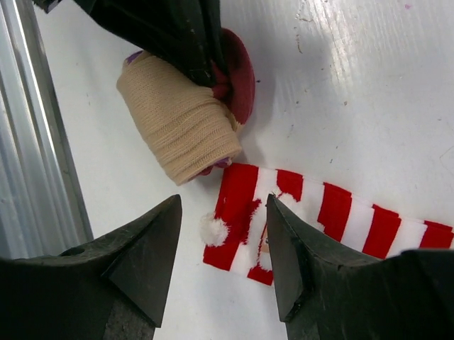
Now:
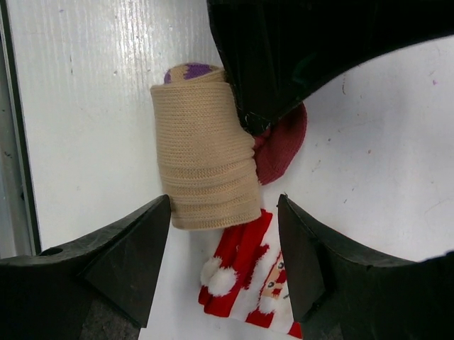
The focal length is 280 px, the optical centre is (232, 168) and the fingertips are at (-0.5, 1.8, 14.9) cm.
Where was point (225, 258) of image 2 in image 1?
[216, 210]
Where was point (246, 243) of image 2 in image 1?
[234, 195]
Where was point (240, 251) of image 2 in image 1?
[228, 203]
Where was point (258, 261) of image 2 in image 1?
[252, 216]
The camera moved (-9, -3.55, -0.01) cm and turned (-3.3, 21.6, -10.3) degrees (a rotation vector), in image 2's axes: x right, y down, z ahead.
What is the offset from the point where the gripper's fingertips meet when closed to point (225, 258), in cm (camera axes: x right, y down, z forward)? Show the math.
Same point in image 1: (216, 210)
Lens distortion: small
Corrected for the turn = (216, 210) rotated by (3.3, -21.6, 10.3) degrees = (96, 183)
Disparity in x = 96 - 225 = -129 px
Pixels from centre = 96 - 232 = -136 px
Depth = (focal length · move right - pixels from centre · move ahead) / disparity = (280 · (-9) - (-136) · (-0.01)) / (-129) = (-2520 - 1.36) / (-129) = -2521.36 / (-129) = 19.5 cm
Right of the camera = (x - centre x) · depth / focal length = (225 - 232) · 19.5 / 280 = -0.5 cm
Down from the camera = (y - centre y) · depth / focal length = (258 - 168) · 19.5 / 280 = 6.3 cm
Offset = (right, down, depth) - fingertips = (-0.5, 6.3, 19.5) - (-0.5, 1.8, 14.9) = (0.0, 4.5, 4.6) cm
Between the fingers? no
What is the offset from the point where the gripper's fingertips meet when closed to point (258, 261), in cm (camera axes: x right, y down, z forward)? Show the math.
Same point in image 1: (252, 216)
Lens distortion: small
Corrected for the turn = (252, 216) rotated by (3.3, -21.6, 10.3) degrees = (136, 195)
Disparity in x = 136 - 258 = -122 px
Pixels from centre = 136 - 232 = -96 px
Depth = (focal length · move right - pixels from centre · move ahead) / disparity = (280 · (-9) - (-96) · (-0.01)) / (-122) = (-2520 - 0.96) / (-122) = -2520.96 / (-122) = 20.7 cm
Right of the camera = (x - centre x) · depth / focal length = (258 - 232) · 20.7 / 280 = 1.9 cm
Down from the camera = (y - centre y) · depth / focal length = (261 - 168) · 20.7 / 280 = 6.9 cm
Offset = (right, down, depth) - fingertips = (1.9, 6.9, 20.7) - (-0.5, 1.8, 14.9) = (2.4, 5.1, 5.8) cm
Between the fingers? no
